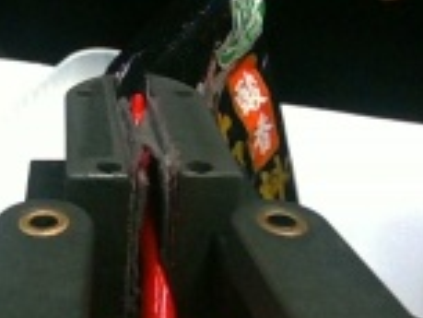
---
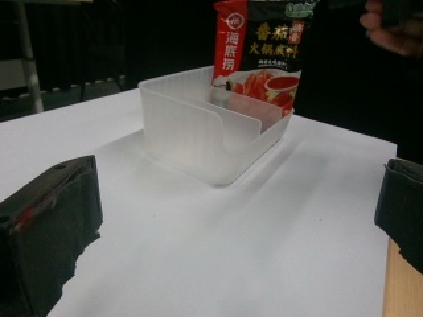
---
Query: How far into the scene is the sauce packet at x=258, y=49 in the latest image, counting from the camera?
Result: Roughly 44.6 cm
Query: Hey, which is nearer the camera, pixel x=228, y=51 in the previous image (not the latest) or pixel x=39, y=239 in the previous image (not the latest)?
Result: Pixel x=39, y=239 in the previous image (not the latest)
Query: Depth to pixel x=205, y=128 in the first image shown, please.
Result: Roughly 8.7 cm
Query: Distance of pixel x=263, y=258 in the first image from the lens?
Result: Roughly 6.7 cm
